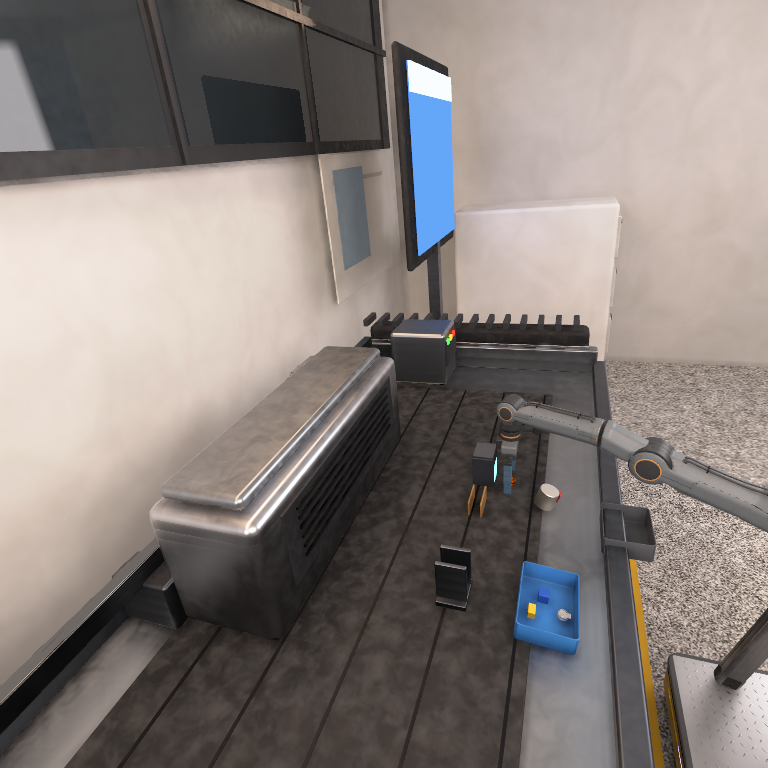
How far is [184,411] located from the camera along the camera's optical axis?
2.16 m

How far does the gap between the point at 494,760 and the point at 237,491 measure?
2.438ft

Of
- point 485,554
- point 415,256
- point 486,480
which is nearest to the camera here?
point 485,554

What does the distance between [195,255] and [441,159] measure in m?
1.90

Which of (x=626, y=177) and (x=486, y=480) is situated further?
(x=626, y=177)

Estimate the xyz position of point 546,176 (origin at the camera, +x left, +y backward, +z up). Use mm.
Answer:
(-1345, -4110, 1717)

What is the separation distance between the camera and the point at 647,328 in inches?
171.53

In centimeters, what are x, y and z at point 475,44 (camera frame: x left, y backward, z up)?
(-71.5, -388.1, 265.4)

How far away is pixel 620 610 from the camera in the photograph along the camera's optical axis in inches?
46.06

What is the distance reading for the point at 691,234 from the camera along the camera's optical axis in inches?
155.50

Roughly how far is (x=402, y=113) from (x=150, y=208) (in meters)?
1.41

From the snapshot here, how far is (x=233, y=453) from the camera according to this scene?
4.198ft

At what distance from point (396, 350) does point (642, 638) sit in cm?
163.7

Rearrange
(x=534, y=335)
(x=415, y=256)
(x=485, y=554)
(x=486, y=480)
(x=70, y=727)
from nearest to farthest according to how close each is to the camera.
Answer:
(x=70, y=727)
(x=485, y=554)
(x=486, y=480)
(x=534, y=335)
(x=415, y=256)

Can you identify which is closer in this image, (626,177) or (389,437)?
(389,437)

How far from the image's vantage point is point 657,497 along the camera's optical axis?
2841 mm

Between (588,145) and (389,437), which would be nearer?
(389,437)

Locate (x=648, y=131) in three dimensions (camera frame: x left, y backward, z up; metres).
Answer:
(-2.001, -3.757, 1.911)

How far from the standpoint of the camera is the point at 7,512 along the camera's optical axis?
1.48 metres

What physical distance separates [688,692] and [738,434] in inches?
88.69

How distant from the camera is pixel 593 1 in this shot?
11.618 ft

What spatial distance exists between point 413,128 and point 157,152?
55.43 inches

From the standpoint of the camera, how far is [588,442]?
1.44m
